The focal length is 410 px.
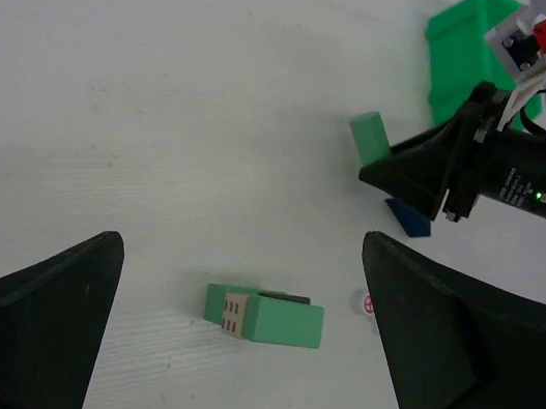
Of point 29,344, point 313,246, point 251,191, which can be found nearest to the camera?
point 29,344

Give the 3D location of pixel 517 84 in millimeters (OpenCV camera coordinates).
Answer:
(168, -83, 277)

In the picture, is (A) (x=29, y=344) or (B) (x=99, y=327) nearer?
(A) (x=29, y=344)

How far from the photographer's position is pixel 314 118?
411 mm

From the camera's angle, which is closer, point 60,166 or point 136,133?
point 60,166

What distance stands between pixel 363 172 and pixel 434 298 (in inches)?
11.69

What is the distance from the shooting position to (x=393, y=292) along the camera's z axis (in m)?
0.12

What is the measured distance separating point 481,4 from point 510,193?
0.28 metres

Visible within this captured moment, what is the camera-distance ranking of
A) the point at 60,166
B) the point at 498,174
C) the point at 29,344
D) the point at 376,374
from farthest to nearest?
the point at 376,374
the point at 498,174
the point at 60,166
the point at 29,344

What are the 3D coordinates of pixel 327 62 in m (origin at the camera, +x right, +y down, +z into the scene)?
(0.059, -0.152, 0.430)

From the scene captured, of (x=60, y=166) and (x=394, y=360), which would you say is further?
(x=60, y=166)

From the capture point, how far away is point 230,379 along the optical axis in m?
0.33

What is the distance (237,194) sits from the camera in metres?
0.35

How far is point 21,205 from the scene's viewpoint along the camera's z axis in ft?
0.86

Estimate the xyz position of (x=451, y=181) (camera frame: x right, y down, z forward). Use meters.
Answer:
(0.141, -0.018, 0.323)

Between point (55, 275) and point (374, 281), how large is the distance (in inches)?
3.93

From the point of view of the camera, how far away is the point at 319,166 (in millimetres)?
408

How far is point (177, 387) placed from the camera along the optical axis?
30.6cm

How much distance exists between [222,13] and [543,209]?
1.017ft

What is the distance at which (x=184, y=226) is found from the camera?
1.059 ft

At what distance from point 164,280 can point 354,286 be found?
19.9 centimetres

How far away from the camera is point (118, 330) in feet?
0.94

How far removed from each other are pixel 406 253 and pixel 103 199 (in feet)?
0.78
